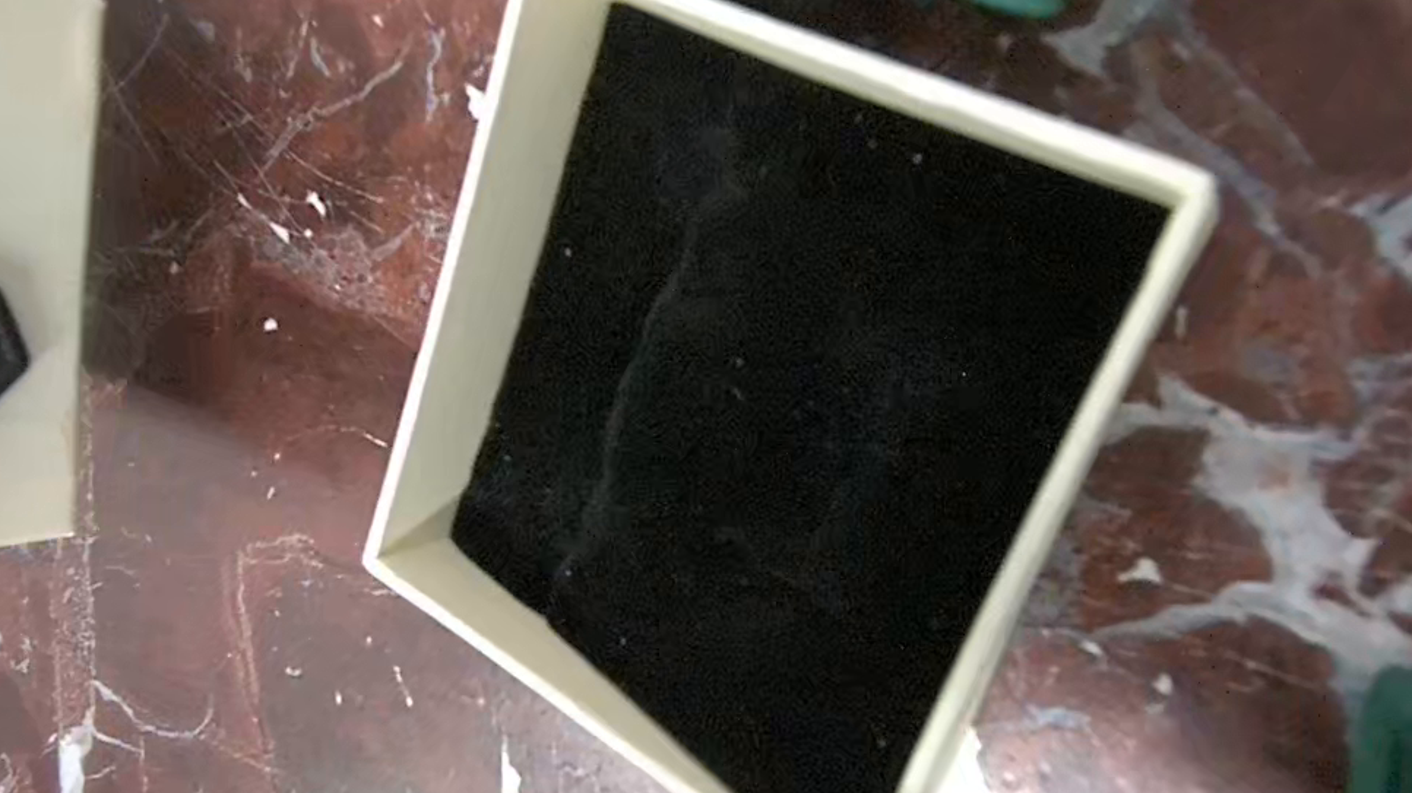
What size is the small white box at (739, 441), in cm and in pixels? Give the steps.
True span ≈ 8.5 cm
Opposite edges: (627, 755), (877, 56)
Span in pixels = √((877 − 627)² + (755 − 56)²) = 742 px
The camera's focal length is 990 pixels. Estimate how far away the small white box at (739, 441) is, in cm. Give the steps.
Depth = focal length × true span ÷ span in pixels = 990 × 8.5 ÷ 742 = 11.3 cm
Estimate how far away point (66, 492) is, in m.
0.178
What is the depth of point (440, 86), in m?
0.172
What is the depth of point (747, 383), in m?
0.127
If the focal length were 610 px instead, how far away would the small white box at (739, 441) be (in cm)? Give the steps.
Depth = focal length × true span ÷ span in pixels = 610 × 8.5 ÷ 742 = 7.0 cm
